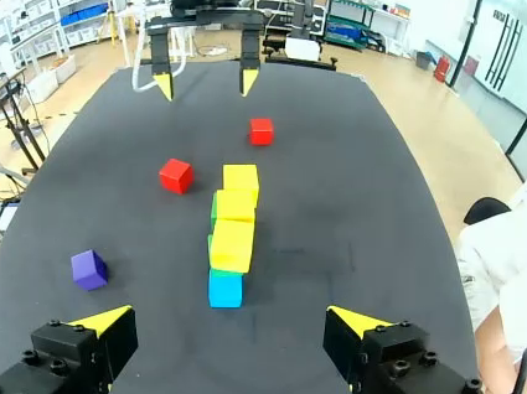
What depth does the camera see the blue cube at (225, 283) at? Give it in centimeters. roughly 24cm
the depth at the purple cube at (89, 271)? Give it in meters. roughly 0.23m
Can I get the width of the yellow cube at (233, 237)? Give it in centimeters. roughly 3cm
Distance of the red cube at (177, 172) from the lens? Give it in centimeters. roughly 32cm
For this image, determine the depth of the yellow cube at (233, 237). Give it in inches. roughly 8in
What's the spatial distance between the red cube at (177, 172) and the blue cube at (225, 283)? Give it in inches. roughly 6in
